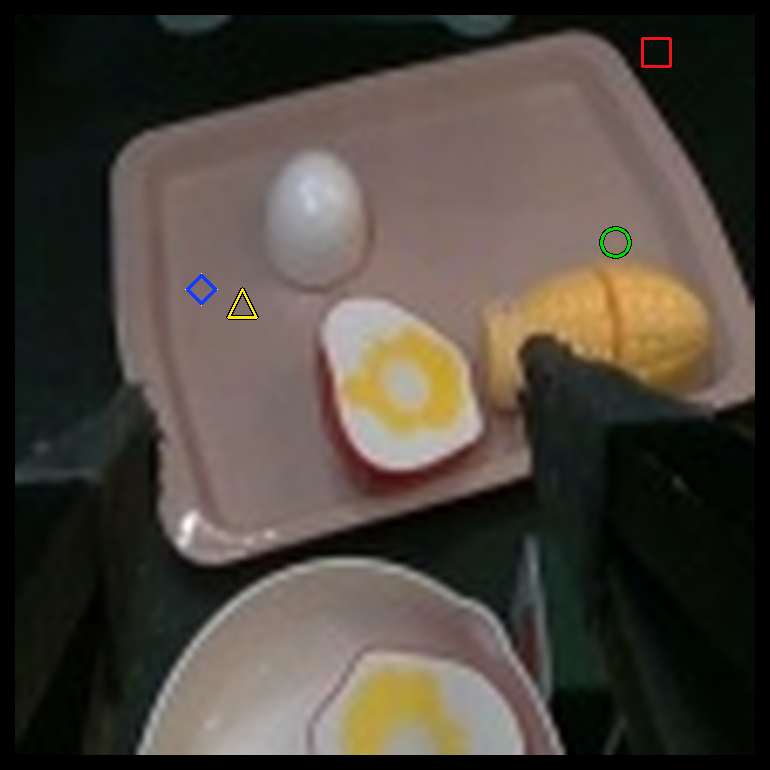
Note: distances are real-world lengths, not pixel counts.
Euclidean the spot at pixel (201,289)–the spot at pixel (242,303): 17 mm
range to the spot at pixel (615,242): 429 mm
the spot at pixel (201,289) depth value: 404 mm
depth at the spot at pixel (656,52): 485 mm
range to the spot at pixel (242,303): 401 mm
